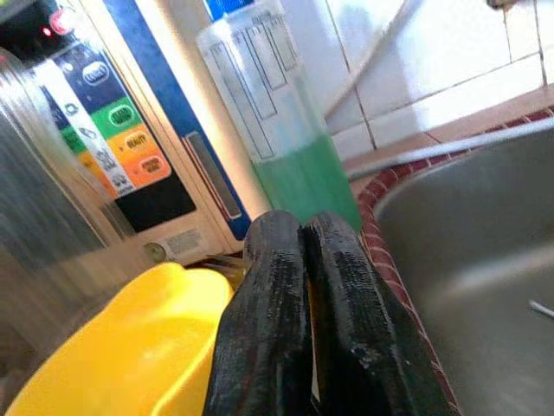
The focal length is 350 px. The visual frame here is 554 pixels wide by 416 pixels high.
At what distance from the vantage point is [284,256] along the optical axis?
0.235 ft

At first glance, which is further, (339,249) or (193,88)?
(193,88)

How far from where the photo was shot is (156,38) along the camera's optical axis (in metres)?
0.217

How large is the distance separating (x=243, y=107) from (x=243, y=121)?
0.033ft

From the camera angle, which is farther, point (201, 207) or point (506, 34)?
point (506, 34)

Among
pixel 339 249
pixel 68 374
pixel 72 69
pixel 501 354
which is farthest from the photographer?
pixel 501 354

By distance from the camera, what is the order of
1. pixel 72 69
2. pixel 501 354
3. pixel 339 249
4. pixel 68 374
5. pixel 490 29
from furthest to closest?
pixel 490 29 > pixel 501 354 > pixel 72 69 > pixel 68 374 > pixel 339 249

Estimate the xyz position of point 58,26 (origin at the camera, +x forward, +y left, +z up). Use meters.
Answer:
(0.218, 0.139, 0.114)

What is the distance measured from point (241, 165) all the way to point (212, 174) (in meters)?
0.023

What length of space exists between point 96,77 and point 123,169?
6.4 cm

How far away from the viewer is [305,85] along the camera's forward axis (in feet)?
0.757

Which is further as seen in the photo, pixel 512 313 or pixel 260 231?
pixel 512 313

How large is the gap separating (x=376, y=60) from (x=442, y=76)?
77 mm

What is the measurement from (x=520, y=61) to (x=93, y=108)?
42.5cm

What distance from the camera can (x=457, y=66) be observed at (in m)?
0.384

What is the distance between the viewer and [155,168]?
0.253 m

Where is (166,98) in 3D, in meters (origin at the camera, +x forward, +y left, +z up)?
(0.232, 0.075, 0.072)

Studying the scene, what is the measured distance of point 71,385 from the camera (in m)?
0.169

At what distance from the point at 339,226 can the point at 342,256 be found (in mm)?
15

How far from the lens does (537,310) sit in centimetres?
32.4

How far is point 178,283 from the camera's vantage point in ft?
0.705

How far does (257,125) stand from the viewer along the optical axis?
0.229m

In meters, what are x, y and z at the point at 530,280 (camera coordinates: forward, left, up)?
(0.353, -0.257, -0.076)
